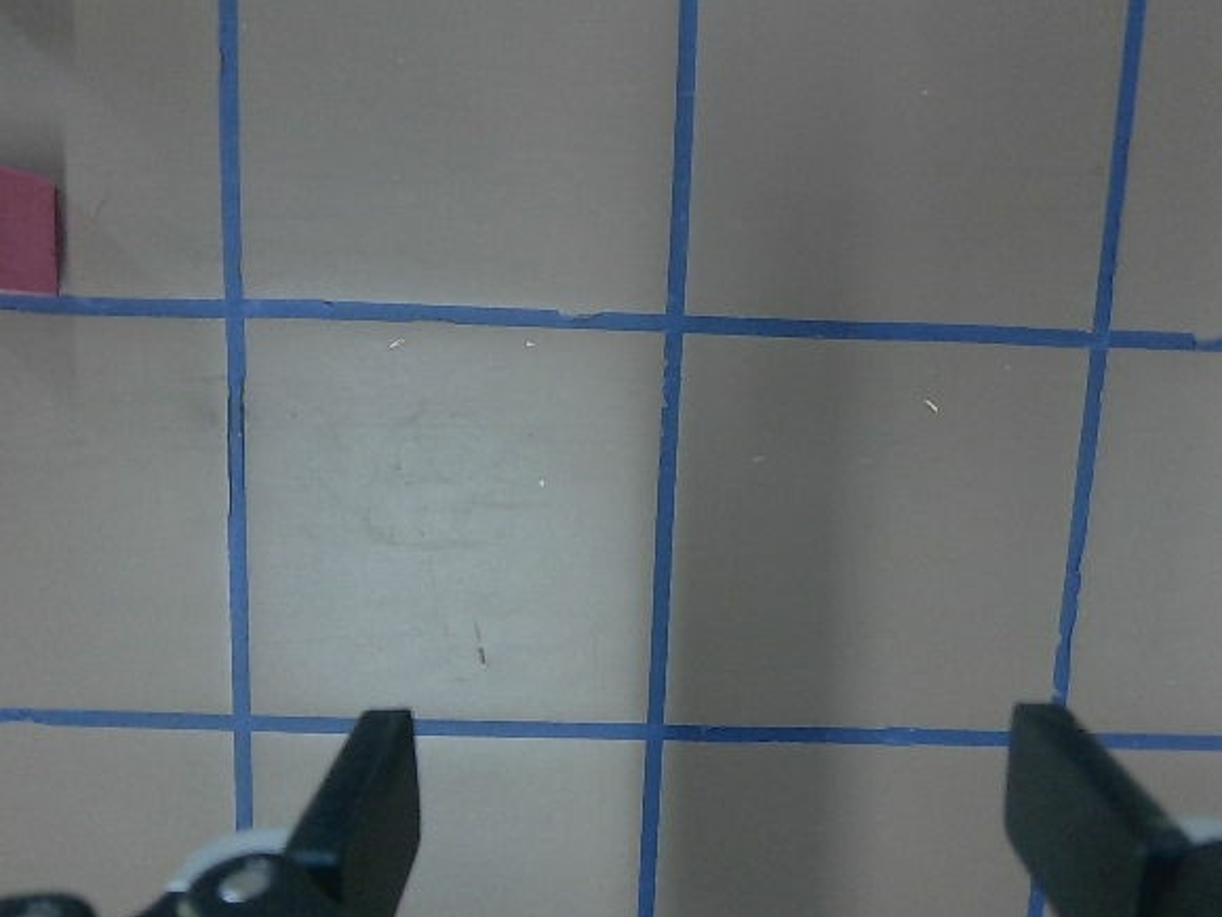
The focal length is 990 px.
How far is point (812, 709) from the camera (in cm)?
58.3
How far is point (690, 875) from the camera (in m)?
0.60
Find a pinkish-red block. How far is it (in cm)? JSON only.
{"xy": [3, 211], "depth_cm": 48.1}
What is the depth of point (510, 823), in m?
0.59
